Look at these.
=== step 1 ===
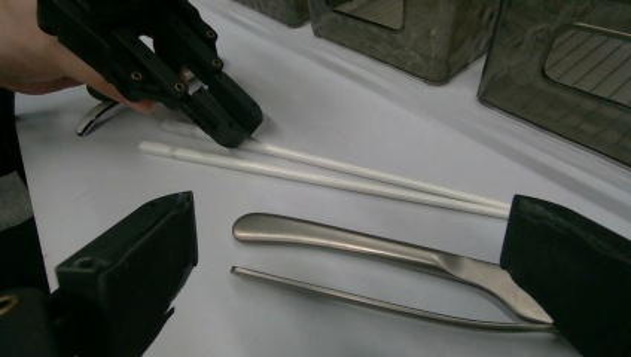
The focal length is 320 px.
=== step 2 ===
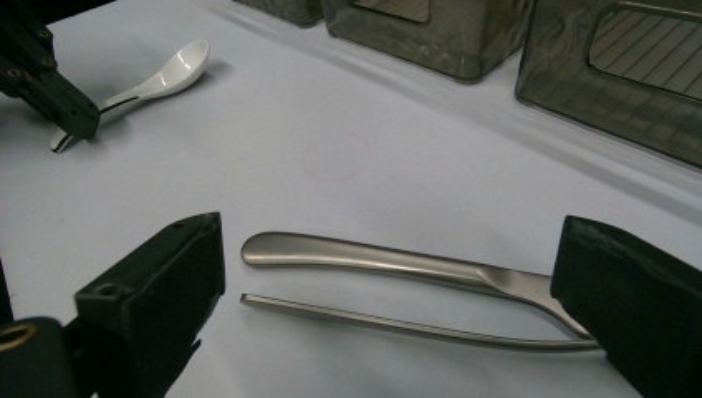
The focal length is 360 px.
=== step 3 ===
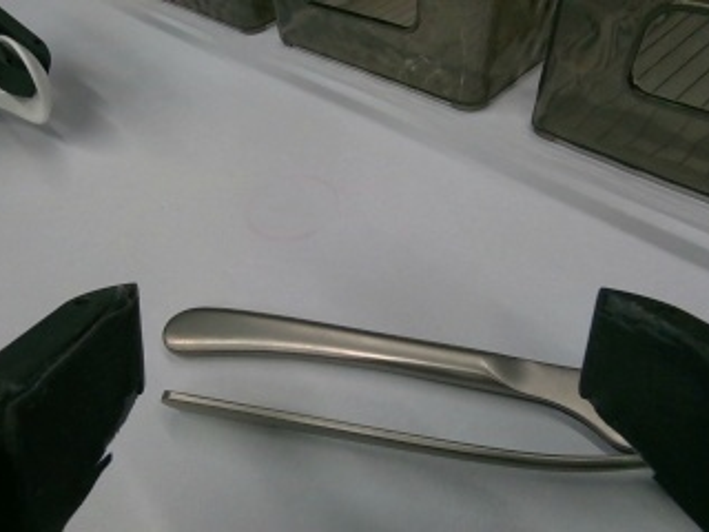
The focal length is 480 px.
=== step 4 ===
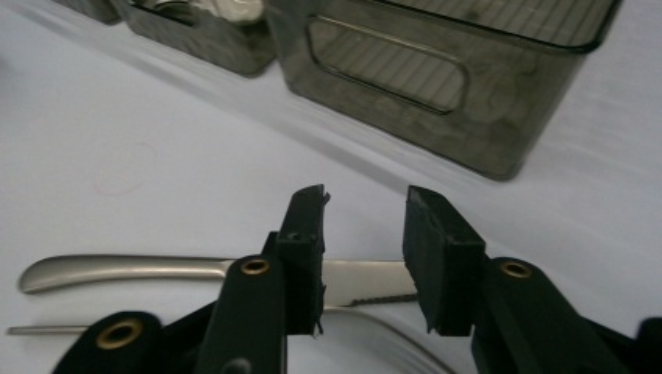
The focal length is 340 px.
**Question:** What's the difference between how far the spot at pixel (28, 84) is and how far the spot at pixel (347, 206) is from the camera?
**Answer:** Around 10 centimeters, I think.

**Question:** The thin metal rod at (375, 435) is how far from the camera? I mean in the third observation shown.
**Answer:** It's about 14 centimeters away.

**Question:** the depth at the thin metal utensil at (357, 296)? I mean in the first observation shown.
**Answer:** 14 centimeters.

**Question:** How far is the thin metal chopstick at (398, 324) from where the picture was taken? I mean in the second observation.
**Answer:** Roughly 14 centimeters from the viewpoint.

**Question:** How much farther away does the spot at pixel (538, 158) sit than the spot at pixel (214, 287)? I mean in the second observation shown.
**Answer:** 10 centimeters farther.

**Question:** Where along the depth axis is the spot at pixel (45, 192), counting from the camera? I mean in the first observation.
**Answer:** Depth: 23 centimeters.

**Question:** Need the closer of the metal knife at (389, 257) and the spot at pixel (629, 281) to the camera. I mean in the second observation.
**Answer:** The spot at pixel (629, 281) is closest.

